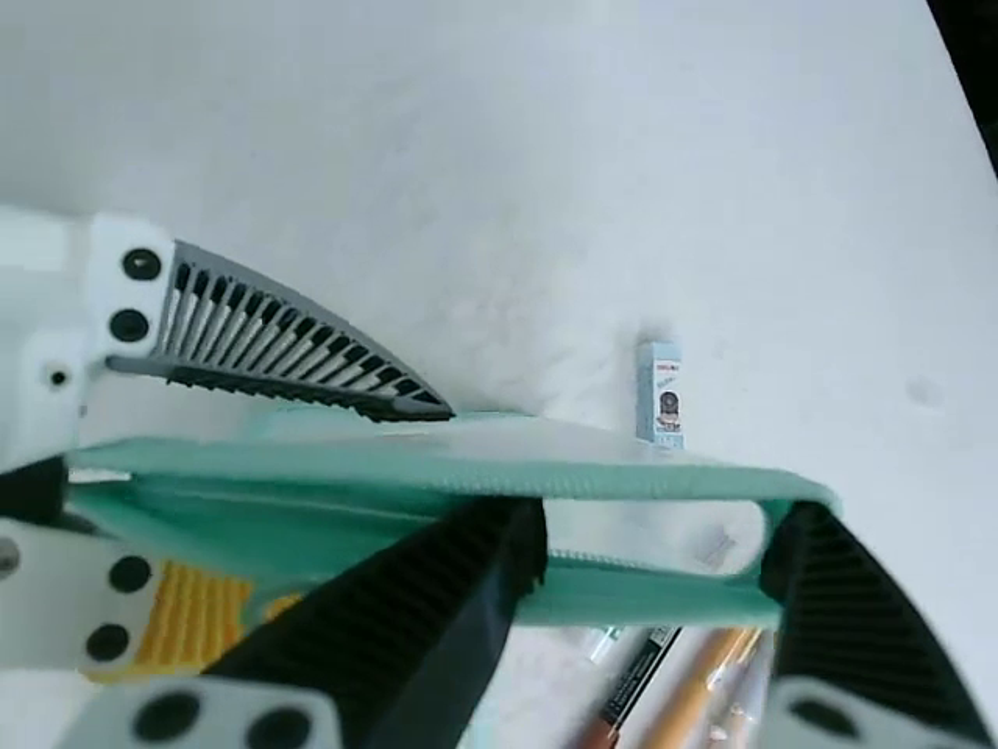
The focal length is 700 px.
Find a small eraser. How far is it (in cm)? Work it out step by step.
Location: (660, 359)
Endpoints: (660, 342), (660, 443)
Apparent size = 443 - 342 = 101 px
Physical size ≈ 4.3 cm
Depth = focal length · physical size / apparent size = 700 · 4.3 / 101 = 29.8 cm
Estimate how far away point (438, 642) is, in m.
0.091
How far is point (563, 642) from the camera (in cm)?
29.9
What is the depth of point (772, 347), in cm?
31.0
